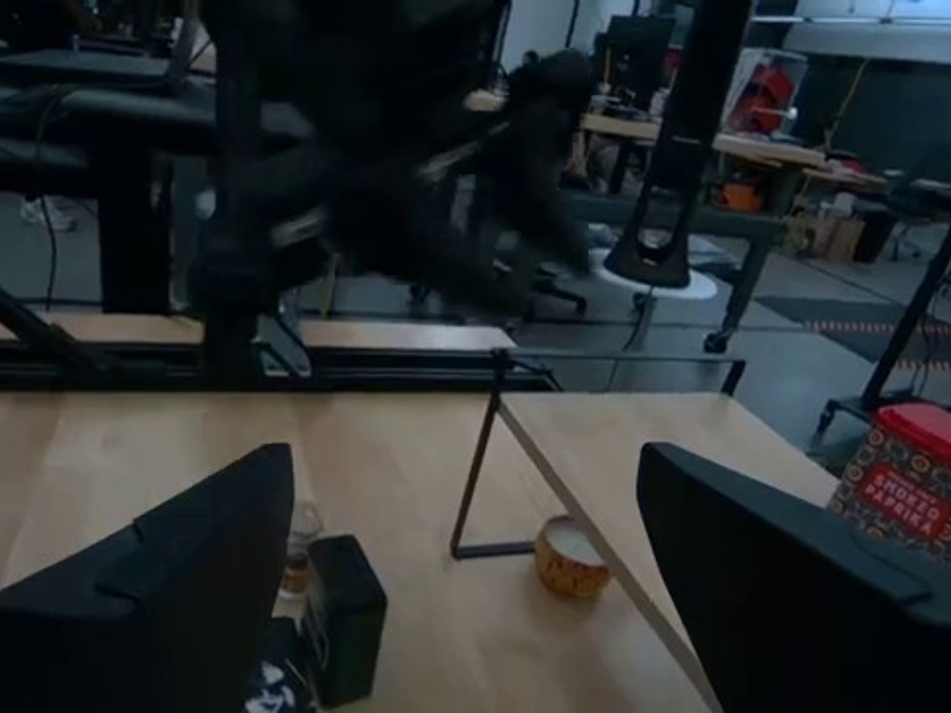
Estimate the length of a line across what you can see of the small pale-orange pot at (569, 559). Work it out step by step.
Actual span ~ 6.0 cm
Opposite edges: (542, 527), (589, 597)
Apparent span = sqrt((589 - 542)**2 + (597 - 527)**2) = 84 px
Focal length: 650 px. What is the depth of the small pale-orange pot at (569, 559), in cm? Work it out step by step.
Distance from the camera = focal length * actual span / apparent span = 650 * 6.0 / 84 = 46.4 cm
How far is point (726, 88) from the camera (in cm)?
156.1
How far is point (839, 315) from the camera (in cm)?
393.9
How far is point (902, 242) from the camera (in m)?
5.167
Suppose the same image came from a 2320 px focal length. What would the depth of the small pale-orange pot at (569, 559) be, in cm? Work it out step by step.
Distance from the camera = focal length * actual span / apparent span = 2320 * 6.0 / 84 = 165.7 cm
